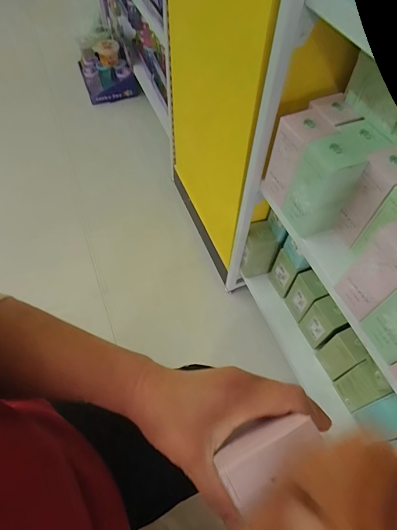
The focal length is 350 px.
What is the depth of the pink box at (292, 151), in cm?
55.4
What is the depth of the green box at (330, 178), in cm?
52.1
